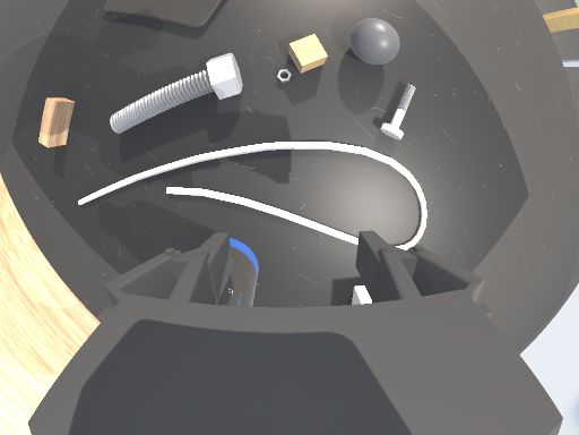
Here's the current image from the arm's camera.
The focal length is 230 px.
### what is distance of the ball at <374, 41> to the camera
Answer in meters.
approximately 0.119 m

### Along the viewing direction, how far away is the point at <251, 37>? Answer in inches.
approximately 5.8 in

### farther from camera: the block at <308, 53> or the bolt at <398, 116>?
the bolt

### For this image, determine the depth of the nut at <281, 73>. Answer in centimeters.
approximately 15.6 cm

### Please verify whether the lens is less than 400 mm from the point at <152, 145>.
yes

